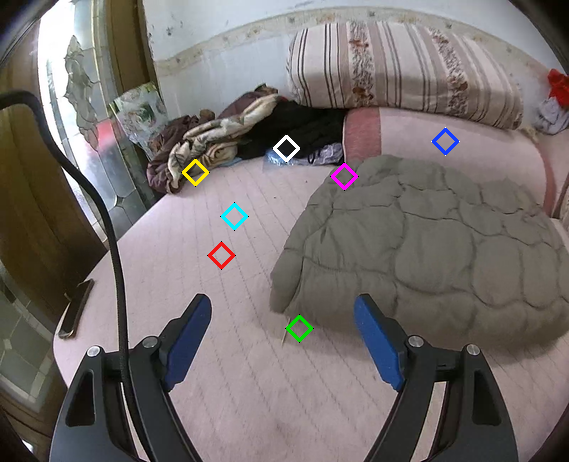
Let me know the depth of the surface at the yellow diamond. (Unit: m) 0.665 metres
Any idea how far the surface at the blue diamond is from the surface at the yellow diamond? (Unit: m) 0.762 metres
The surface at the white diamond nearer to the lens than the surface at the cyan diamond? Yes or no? no
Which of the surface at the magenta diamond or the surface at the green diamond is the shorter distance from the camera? the surface at the green diamond
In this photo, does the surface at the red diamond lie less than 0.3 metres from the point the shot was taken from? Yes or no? no
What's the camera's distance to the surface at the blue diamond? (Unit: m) 0.417 metres
